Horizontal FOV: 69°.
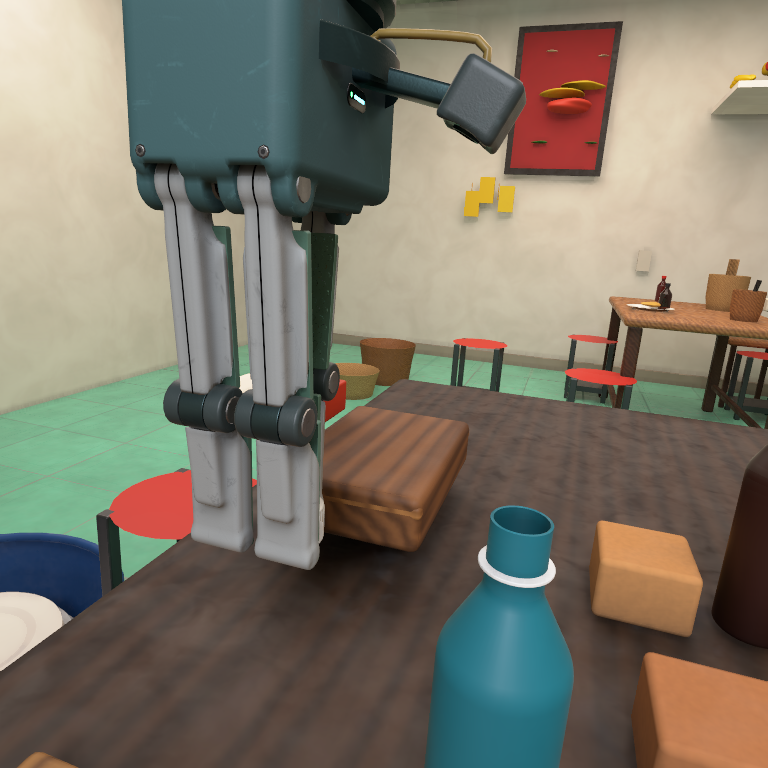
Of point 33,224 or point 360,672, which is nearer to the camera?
point 360,672

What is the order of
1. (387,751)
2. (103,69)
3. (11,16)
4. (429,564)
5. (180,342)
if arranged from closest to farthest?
1. (180,342)
2. (387,751)
3. (429,564)
4. (11,16)
5. (103,69)

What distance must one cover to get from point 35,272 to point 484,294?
3.599 metres

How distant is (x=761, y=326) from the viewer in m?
2.781

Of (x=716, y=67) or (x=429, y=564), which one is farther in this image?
(x=716, y=67)

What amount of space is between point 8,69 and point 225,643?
363.0 centimetres

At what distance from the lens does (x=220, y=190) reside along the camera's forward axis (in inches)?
7.48

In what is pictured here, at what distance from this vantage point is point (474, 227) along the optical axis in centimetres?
513.0

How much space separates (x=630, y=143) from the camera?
4586mm

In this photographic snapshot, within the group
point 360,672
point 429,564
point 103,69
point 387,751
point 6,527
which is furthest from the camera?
point 103,69

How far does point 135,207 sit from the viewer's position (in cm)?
385.7

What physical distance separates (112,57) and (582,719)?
431.4cm

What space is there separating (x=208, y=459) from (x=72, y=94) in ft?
12.881

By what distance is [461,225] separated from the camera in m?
5.163

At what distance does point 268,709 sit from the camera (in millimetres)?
324

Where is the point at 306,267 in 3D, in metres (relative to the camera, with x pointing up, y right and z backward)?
(0.043, -0.028, -0.203)

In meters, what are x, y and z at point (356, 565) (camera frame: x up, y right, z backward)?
(-0.155, -0.023, -0.472)

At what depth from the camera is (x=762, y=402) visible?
3979mm

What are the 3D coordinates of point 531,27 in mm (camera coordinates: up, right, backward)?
(2938, 1216, -4567)

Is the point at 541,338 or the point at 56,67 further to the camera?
the point at 541,338

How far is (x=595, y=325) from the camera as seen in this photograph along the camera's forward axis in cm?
498.4

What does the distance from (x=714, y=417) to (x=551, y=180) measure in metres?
2.378

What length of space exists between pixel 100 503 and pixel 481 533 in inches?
82.31
